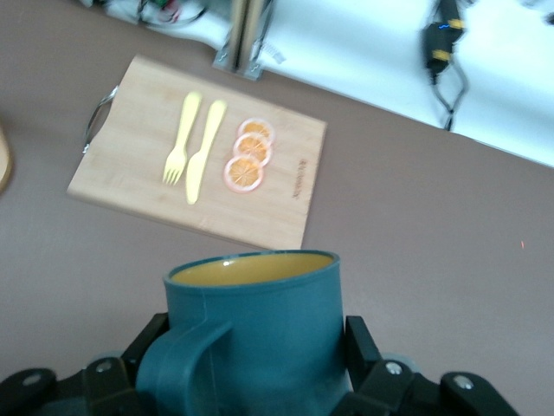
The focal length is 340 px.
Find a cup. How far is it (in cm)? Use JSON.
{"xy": [251, 347], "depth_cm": 10.9}
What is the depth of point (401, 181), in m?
0.59
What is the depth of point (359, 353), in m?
0.12
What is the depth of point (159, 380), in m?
0.10
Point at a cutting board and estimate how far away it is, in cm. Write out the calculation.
Position in the image: (119, 171)
Opposite edges: (103, 125), (311, 194)
Apparent size = sqrt((311 - 103)^2 + (194 - 125)^2) = 219 px
True size ≈ 32.4 cm
Distance from the camera = focal length * true size / apparent size = 340 * 32.4 / 219 = 50.3 cm
